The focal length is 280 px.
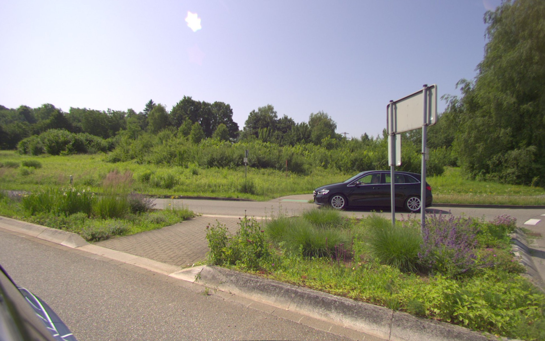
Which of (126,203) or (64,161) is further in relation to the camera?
(64,161)

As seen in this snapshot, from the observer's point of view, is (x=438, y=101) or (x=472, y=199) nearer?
(x=438, y=101)

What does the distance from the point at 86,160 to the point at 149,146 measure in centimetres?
919

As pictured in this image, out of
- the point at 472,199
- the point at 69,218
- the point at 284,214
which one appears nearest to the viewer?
the point at 69,218

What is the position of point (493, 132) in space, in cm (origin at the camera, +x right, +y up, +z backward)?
(2043, 327, -2573)

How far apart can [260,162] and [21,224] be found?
2152 centimetres

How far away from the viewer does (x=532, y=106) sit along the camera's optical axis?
23467 millimetres

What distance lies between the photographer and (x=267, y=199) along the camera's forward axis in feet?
49.0

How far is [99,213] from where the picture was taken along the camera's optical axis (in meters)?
7.61

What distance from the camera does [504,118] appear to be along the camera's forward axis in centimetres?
2459

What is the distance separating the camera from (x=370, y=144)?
51.6 meters

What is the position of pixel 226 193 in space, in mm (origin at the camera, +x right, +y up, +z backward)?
(-2324, -1311, -15791)

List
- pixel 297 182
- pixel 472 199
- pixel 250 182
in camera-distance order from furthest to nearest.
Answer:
pixel 297 182 → pixel 250 182 → pixel 472 199

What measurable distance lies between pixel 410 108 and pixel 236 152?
1035 inches

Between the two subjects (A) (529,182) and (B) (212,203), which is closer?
(B) (212,203)

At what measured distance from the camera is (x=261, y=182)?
18621mm

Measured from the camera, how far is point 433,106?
550 cm

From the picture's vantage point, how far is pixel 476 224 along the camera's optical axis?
5.59 metres

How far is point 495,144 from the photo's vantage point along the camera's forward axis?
25.2 meters

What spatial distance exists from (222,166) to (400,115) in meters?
22.2

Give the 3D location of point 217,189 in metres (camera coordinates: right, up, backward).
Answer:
(-3.02, -1.17, -16.70)

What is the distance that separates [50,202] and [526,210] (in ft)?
52.7

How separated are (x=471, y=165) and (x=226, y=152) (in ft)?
77.7
